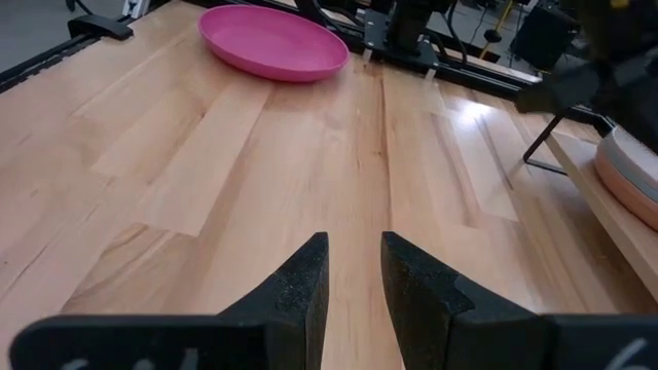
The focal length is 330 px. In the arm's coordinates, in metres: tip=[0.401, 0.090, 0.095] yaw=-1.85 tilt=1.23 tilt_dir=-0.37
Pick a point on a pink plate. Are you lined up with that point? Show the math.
Pink plate: pixel (272, 42)
Where the gripper would land if it went straight down: below the picture
Offset right in the picture ≈ -0.070 m
Offset up in the picture ≈ 0.412 m
Picture right, in the arm's axes = (cos(yaw), sin(yaw)) = (cos(-1.85), sin(-1.85)) = (-0.276, -0.961)
Picture up, in the arm's axes = (-sin(yaw), cos(yaw)) = (0.961, -0.276)
Move = offset right × picture right + offset up × picture up = -0.070 × (-0.276, -0.961) + 0.412 × (0.961, -0.276) = (0.415, -0.046) m
New position = tip + move = (0.401, 0.090) + (0.415, -0.046) = (0.816, 0.044) m
Distance to move = √(0.415² + (-0.046)²) = 0.418 m
Lined up (within 0.02 m)? 0.418 ≥ 0.02, so no
